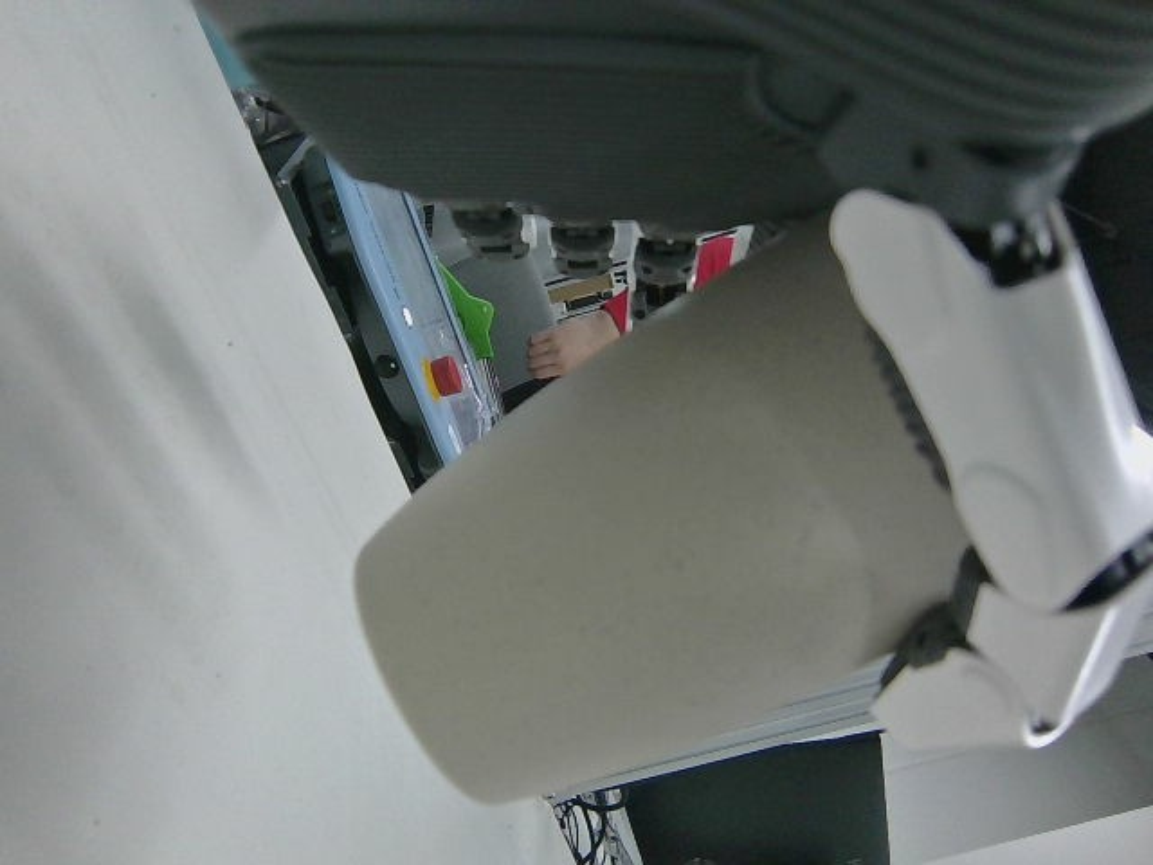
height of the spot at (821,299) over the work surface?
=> Measured up from the work surface, the spot at (821,299) is at 17.7 cm.
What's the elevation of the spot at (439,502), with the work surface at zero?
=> Relative to the work surface, the height of the spot at (439,502) is 11.4 cm.
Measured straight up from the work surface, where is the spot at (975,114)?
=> The spot at (975,114) is 17.8 cm above the work surface.
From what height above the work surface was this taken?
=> The lens's height over the work surface is 14.8 cm.
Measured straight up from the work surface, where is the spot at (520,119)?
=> Relative to the work surface, the height of the spot at (520,119) is 14.5 cm.
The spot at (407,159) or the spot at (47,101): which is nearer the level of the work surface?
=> The one that's lower is the spot at (47,101).
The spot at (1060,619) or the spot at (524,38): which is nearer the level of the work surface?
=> Of the spot at (1060,619) and the spot at (524,38), the spot at (524,38) is lower.
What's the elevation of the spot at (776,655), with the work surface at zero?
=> Relative to the work surface, the height of the spot at (776,655) is 16.0 cm.
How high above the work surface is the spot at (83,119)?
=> The spot at (83,119) is 0.0 cm above the work surface.
